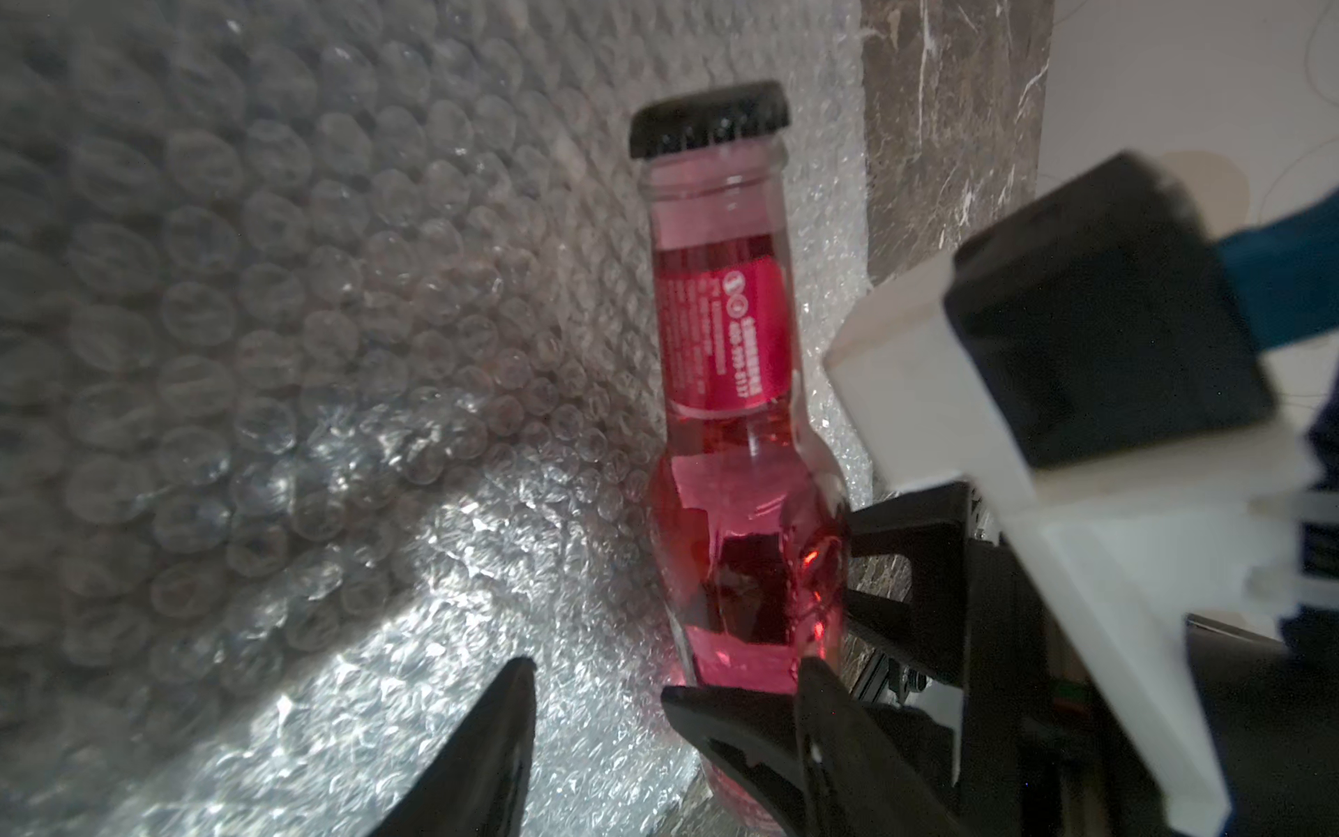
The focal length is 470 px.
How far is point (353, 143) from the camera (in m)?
0.087
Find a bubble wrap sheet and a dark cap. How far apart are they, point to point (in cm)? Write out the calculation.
Bubble wrap sheet: pixel (332, 423), depth ~ 9.2 cm
Dark cap: pixel (760, 111), depth ~ 7.7 cm
Difference across the image ~ 9.4 cm
Depth difference = 9.2 - 7.7 = 1.5 cm
Distance = sqrt(difference across the image**2 + depth difference**2) = sqrt(9.4**2 + 1.5**2) = 9.5 cm
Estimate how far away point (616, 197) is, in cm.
12.8
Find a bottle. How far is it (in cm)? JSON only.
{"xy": [741, 521], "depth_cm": 10.1}
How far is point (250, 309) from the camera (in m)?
0.081
